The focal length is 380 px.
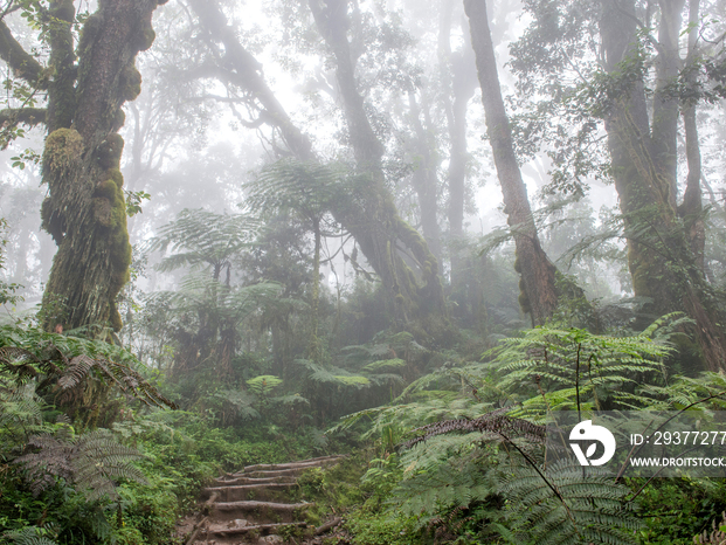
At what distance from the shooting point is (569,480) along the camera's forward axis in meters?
1.41

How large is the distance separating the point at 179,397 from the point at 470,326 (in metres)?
9.69

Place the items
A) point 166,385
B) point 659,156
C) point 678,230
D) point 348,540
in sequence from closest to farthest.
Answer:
point 348,540, point 678,230, point 166,385, point 659,156

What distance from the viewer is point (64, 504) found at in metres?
2.27

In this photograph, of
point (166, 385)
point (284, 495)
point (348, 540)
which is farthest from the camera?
point (166, 385)

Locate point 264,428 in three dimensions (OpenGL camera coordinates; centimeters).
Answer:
(-163, -258, -623)

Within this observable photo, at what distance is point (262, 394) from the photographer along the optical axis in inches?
266

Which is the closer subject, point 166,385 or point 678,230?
point 678,230

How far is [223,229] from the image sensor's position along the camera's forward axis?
30.2 ft

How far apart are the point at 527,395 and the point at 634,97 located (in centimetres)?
852

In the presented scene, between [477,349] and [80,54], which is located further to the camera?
[477,349]

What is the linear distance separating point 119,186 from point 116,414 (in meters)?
3.59

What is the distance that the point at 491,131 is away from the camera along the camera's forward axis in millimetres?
8546

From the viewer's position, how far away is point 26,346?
2310mm

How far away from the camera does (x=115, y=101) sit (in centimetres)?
617

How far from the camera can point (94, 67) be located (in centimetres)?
598

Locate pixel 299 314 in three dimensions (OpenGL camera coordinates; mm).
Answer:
(-1670, -1097, -9961)

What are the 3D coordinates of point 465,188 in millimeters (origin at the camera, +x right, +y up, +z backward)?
(5951, 4838, -21889)

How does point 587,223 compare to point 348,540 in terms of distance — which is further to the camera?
point 587,223

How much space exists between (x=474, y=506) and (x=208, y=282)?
7189 mm

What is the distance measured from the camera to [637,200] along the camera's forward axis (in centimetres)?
804

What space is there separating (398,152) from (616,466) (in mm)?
15674

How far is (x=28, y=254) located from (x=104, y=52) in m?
36.5
